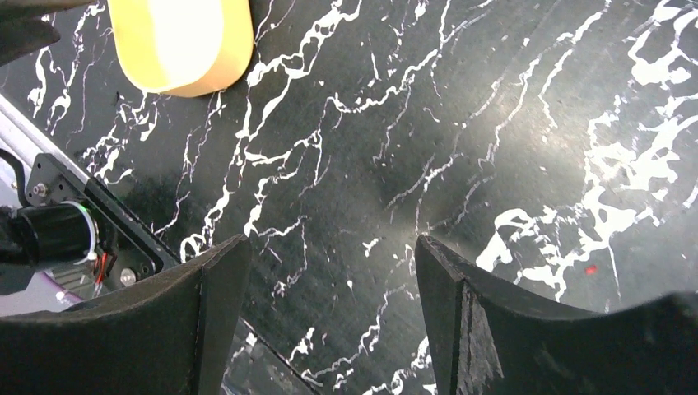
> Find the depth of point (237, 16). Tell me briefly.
Looking through the camera, point (237, 16) is about 25.2cm away.
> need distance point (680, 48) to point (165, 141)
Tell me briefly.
Between point (680, 48) and point (165, 141), the distance is 36.9cm.
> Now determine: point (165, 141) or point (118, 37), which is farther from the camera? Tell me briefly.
Of point (165, 141) and point (118, 37), the one sitting further away is point (165, 141).
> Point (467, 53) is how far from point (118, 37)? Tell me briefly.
The distance from point (118, 37) to point (467, 53) is 25.8cm.
